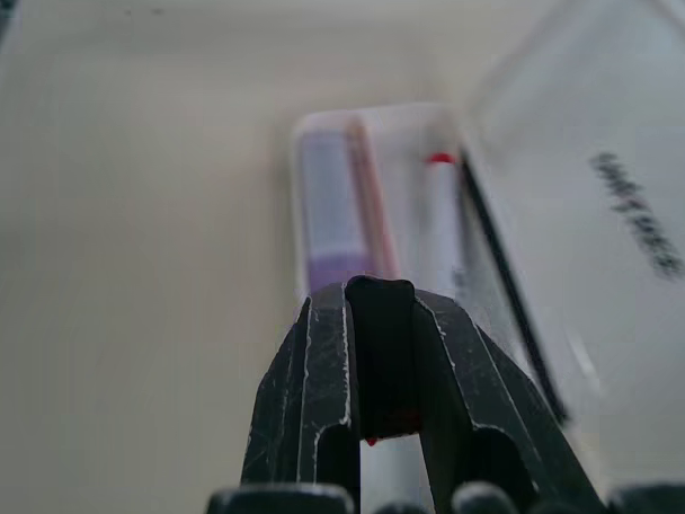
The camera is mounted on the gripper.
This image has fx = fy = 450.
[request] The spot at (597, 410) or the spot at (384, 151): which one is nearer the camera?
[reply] The spot at (597, 410)
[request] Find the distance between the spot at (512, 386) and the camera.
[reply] 6.5 cm
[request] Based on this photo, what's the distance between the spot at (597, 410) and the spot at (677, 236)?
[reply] 6.2 cm
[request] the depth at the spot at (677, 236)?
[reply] 13.9 cm
